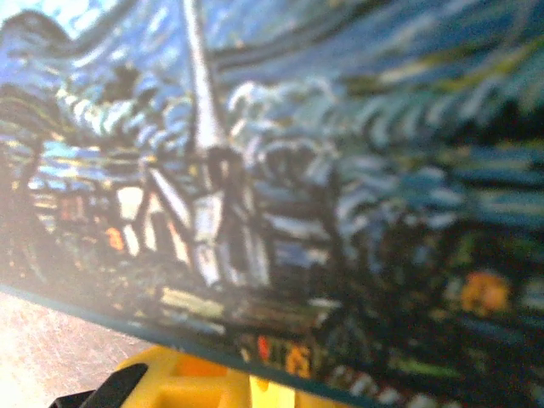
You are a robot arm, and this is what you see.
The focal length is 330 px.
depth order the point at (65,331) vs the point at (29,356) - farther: the point at (29,356)
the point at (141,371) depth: 0.061 meters
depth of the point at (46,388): 0.252 meters
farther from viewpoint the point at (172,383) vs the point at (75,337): the point at (75,337)
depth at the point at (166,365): 0.064 meters
